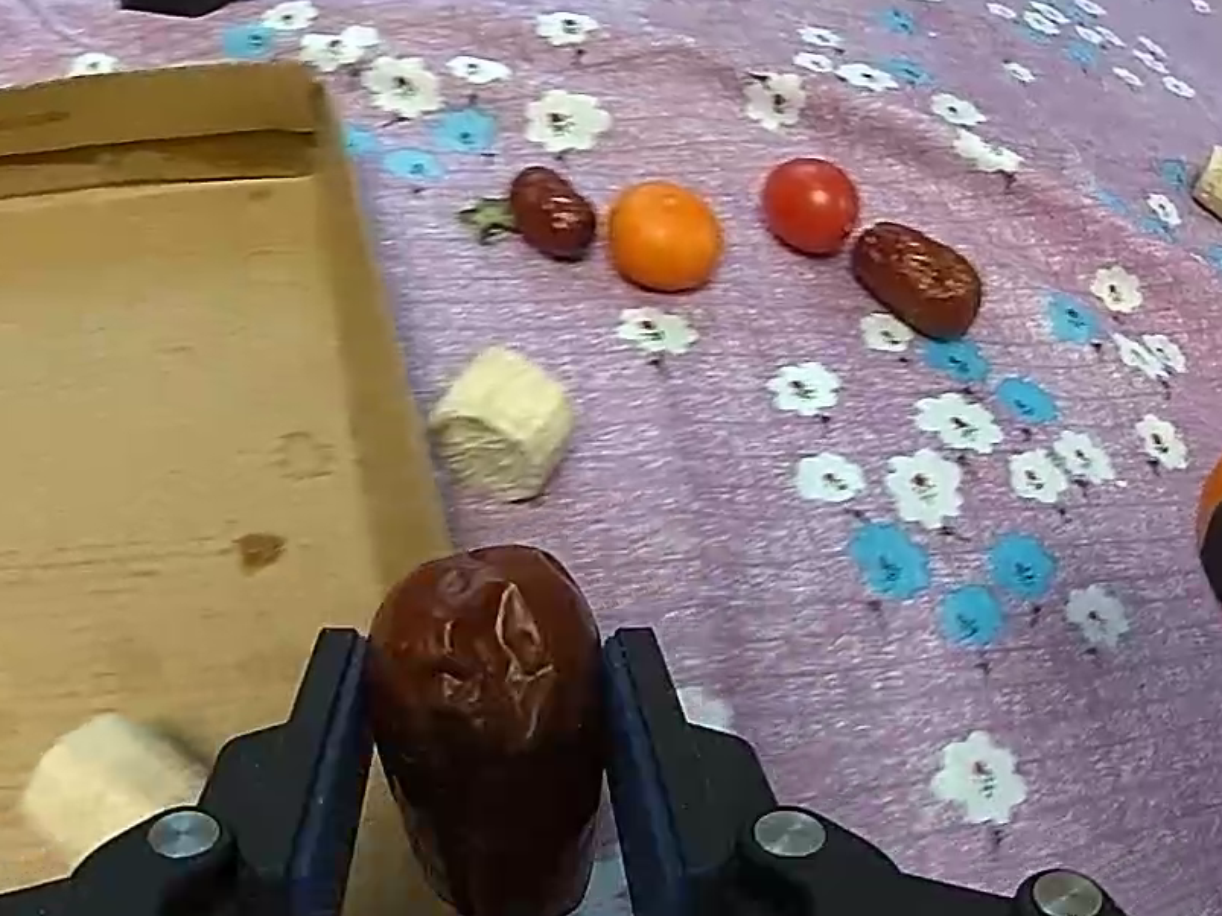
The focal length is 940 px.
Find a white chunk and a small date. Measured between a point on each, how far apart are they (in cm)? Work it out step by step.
White chunk: at (504, 422), depth ≈ 19.9 cm
Small date: at (554, 209), depth ≈ 26.4 cm
Difference in the image plane ≈ 6.2 cm
Depth difference = 26.4 − 19.9 = 6.5 cm
Total distance = √(difference in the image plane² + depth difference²) = √(6.2² + 6.5²) = 9.0 cm
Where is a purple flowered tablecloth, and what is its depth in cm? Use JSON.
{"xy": [1064, 330], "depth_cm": 26.9}
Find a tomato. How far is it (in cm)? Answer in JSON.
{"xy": [808, 206], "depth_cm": 27.0}
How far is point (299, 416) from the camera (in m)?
0.23
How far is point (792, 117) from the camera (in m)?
0.32
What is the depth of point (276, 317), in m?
0.25
